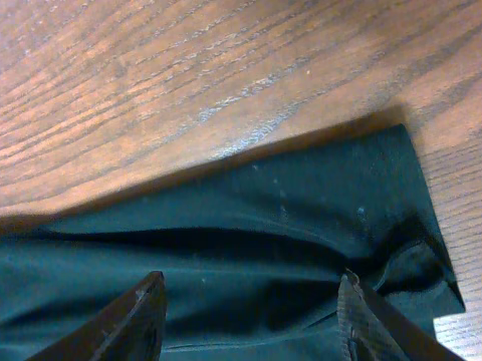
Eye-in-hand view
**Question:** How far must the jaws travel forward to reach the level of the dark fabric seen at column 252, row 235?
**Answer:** 9.6cm

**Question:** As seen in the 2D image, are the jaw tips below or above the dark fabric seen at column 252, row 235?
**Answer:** below

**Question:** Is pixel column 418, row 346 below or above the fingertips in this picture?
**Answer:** below

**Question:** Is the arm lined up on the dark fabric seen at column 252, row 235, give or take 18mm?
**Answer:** no

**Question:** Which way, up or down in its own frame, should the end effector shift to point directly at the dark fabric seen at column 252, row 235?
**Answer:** down

